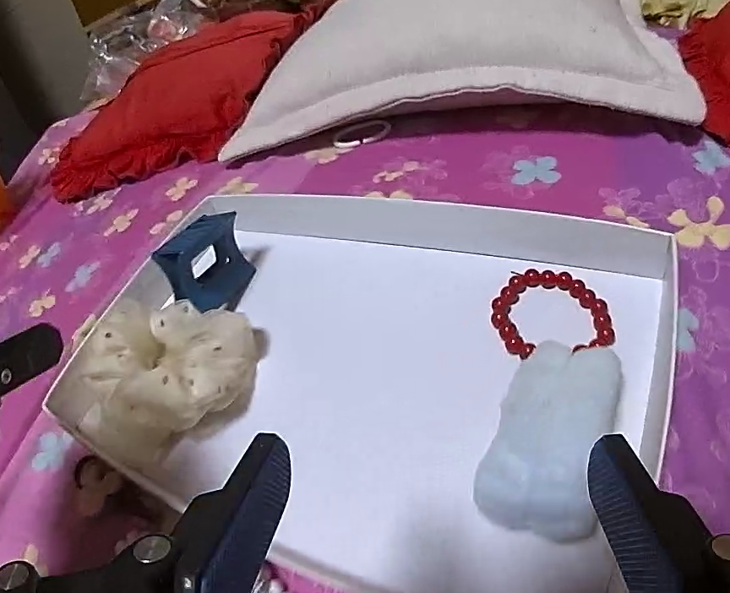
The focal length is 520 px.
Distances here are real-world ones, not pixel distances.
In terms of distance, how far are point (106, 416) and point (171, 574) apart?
244 mm

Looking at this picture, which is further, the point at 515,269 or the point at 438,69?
the point at 438,69

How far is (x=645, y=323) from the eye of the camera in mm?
242

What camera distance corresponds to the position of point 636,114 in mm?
365

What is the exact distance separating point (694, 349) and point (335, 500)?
191mm

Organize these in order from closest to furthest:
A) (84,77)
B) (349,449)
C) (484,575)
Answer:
(484,575) < (349,449) < (84,77)

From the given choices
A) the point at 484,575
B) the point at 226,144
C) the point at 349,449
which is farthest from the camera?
the point at 226,144

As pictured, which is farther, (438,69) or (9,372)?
(438,69)

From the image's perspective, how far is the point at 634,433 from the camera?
205 mm

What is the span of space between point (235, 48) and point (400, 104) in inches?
9.95

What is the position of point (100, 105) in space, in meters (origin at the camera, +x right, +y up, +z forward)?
(-0.531, 0.373, 0.884)

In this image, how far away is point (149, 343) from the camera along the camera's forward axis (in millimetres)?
301

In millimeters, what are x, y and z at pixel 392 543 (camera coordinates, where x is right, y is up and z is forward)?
(10, -106, 206)

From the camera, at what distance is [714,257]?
0.839 feet

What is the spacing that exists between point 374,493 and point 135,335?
17.8 cm

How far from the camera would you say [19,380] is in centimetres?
17.1

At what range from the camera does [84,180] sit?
1.933 feet

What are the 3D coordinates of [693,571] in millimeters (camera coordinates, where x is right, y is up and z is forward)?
(49, -43, 60)

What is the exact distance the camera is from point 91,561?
238 millimetres

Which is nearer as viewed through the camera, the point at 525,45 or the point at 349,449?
the point at 349,449

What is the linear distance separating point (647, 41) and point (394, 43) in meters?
0.213

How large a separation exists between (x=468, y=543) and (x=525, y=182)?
0.252 metres

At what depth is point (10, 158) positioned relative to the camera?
122.8 cm
